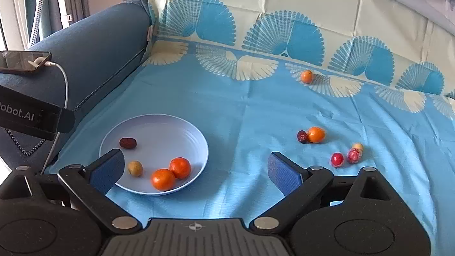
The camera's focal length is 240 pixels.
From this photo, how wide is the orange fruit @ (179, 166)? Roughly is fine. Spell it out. three centimetres
